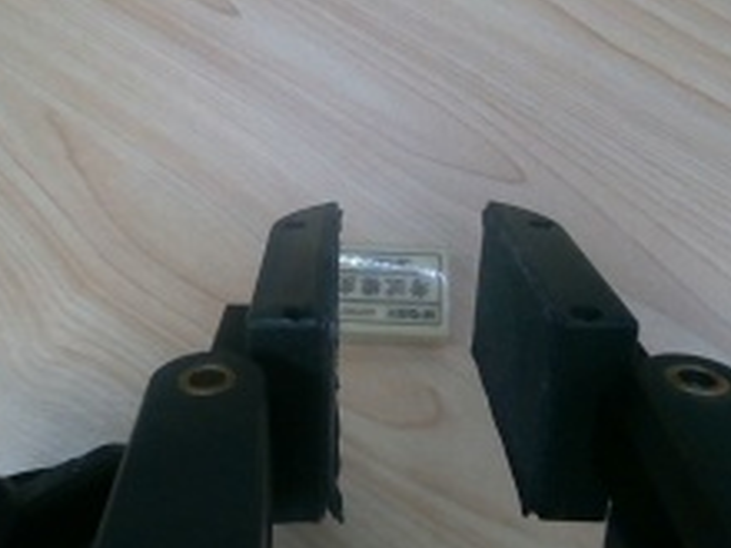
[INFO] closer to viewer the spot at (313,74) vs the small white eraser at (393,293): the small white eraser at (393,293)
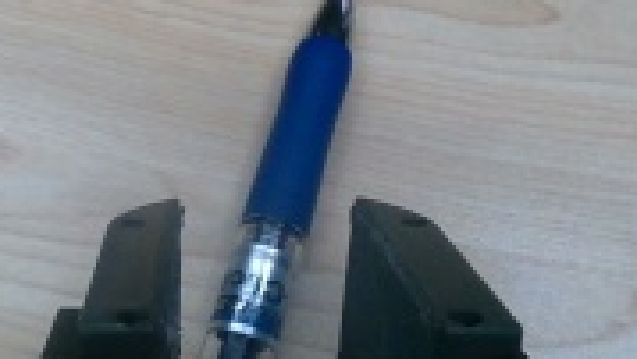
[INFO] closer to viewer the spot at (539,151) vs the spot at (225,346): the spot at (225,346)
